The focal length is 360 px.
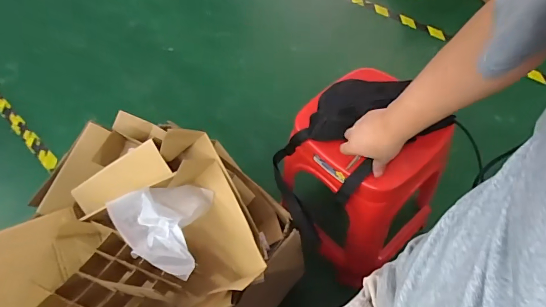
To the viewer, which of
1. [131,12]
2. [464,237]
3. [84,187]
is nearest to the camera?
[464,237]

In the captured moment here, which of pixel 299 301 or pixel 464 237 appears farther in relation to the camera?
pixel 299 301

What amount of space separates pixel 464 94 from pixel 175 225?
43.9cm

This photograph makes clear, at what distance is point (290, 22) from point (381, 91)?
1.134m

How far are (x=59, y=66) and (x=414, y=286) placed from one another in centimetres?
179.0

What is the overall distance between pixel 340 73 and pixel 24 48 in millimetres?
1430

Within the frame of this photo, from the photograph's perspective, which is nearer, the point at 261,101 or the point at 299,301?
the point at 299,301

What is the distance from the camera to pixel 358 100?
699mm

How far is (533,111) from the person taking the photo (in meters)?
0.915

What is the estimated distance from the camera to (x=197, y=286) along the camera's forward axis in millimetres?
616

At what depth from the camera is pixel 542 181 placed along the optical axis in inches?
8.74

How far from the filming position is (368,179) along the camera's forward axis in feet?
2.224

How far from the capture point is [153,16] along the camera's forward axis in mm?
1827

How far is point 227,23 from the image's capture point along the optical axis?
1.603m

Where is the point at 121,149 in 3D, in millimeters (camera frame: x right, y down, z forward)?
(-291, -7, 696)

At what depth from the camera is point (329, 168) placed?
73.9 cm

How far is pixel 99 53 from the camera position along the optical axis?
1.667 metres

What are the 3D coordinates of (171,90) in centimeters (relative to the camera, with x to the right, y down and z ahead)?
(-40.2, -25.1, 143.7)

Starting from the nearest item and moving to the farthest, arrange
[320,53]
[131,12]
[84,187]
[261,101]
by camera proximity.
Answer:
[84,187] → [261,101] → [320,53] → [131,12]

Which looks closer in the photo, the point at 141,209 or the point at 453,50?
the point at 453,50

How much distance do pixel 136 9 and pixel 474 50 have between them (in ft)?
5.739

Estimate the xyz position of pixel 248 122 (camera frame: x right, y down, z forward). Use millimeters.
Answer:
(-91, -115, 1362)

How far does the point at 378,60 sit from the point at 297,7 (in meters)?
0.492
